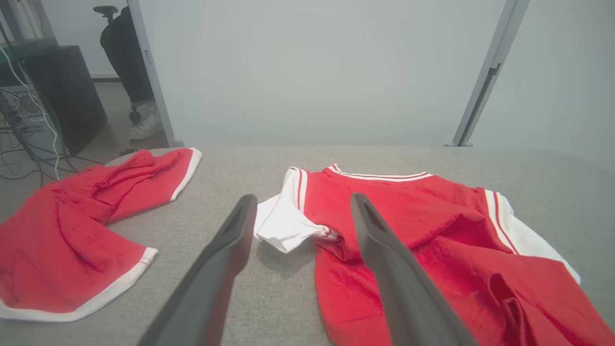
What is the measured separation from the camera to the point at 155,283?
0.737ft

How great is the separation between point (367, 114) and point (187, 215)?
64.0 cm

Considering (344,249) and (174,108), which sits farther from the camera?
(174,108)

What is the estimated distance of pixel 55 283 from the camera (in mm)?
203

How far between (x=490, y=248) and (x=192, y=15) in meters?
0.775

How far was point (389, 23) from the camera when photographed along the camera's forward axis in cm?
61.9

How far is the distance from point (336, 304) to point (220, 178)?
0.834 ft

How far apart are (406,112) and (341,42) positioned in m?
0.304

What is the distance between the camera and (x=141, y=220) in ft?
0.952

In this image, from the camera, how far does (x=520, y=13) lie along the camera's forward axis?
612 millimetres

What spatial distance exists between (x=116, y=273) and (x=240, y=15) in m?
0.640

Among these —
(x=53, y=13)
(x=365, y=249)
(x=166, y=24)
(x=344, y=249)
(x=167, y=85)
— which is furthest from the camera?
(x=53, y=13)

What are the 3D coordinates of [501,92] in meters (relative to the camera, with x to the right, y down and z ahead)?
(0.628, -0.301, 0.741)

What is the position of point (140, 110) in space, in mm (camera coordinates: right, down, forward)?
(-1023, -460, 1428)

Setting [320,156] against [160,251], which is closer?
[160,251]

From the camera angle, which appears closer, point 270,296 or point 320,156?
point 270,296

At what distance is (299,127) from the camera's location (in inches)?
30.84

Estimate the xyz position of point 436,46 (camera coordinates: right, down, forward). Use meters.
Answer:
(0.364, -0.393, 0.656)

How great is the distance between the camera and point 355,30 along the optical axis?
626mm

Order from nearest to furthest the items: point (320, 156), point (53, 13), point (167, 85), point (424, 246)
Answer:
point (424, 246), point (320, 156), point (167, 85), point (53, 13)

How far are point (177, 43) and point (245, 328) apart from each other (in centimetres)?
72.7

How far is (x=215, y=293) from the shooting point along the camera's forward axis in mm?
64

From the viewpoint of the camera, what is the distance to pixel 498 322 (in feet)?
0.587
